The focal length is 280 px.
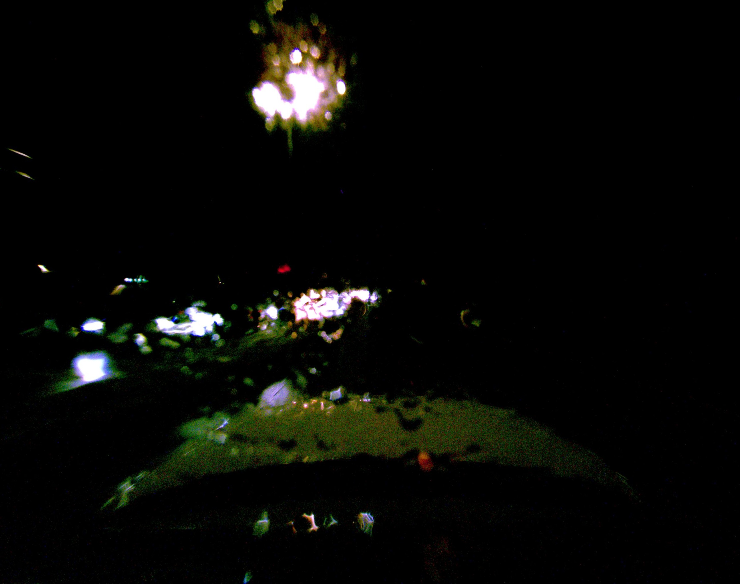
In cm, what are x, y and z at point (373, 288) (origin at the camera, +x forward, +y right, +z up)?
(6738, -33, 49)

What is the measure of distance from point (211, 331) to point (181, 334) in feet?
2.69

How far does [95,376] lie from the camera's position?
18.3 feet

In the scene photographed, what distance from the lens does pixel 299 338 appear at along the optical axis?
29.7ft

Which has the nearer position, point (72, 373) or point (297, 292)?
point (72, 373)

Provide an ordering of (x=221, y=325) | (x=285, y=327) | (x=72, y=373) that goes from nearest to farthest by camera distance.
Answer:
(x=72, y=373) → (x=221, y=325) → (x=285, y=327)

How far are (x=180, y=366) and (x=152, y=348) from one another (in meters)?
4.29

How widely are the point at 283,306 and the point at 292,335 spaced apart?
682 cm

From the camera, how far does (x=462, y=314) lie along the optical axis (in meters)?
16.7

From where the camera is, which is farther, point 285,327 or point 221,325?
point 285,327

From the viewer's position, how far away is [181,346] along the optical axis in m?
8.93

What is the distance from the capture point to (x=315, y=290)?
34.5ft

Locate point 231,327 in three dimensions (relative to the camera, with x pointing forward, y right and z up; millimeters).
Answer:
(10383, -5406, -1380)

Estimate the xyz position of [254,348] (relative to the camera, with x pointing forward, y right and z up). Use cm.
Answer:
(733, -320, -152)

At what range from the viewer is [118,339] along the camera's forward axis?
31.6 ft

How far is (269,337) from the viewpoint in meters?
9.66

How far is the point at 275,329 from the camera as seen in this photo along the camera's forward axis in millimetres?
11664

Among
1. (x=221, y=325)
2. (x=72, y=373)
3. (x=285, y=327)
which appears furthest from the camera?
(x=285, y=327)

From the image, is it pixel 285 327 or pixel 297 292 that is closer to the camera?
pixel 297 292

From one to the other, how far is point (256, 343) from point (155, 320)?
3449 mm

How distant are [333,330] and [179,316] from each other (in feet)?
18.2

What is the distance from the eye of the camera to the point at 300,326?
498 inches

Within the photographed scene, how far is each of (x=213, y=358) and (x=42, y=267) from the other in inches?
1306
